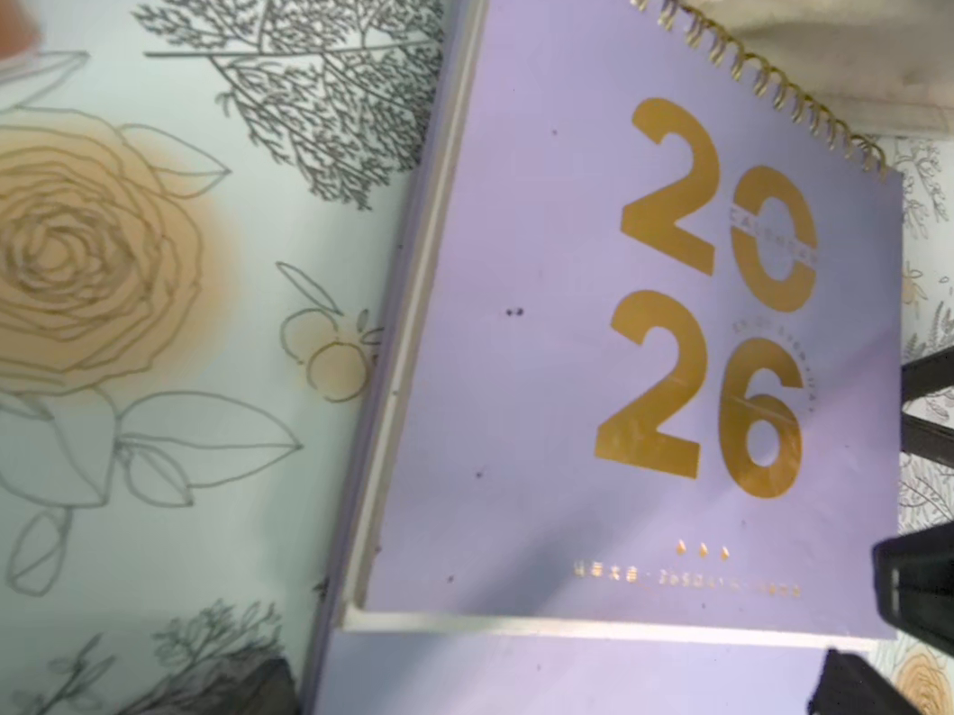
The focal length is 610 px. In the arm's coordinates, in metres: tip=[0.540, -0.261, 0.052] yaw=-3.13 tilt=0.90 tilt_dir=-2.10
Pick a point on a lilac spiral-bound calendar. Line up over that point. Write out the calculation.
Lilac spiral-bound calendar: pixel (631, 467)
Where the gripper would land: (481, 653)
Gap right in the image ~ 0.025 m
Gap up in the image ~ 0.032 m
Image right, in the arm's axes = (cos(yaw), sin(yaw)) = (cos(-3.13), sin(-3.13)) = (-1.000, -0.012)
Image up, in the arm's axes = (-sin(yaw), cos(yaw)) = (0.012, -1.000)
Move = gap right * image right + gap up * image up = 0.025 * (-1.000, -0.012) + 0.032 * (0.012, -1.000) = (-0.025, -0.032) m
Target = tip + move = (0.540, -0.261) + (-0.025, -0.032) = (0.515, -0.293) m
Length of the move = sqrt((-0.025)**2 + (-0.032)**2) = 0.041 m
Lined up before the move (within 0.02 m)? 0.041 >= 0.02, so no
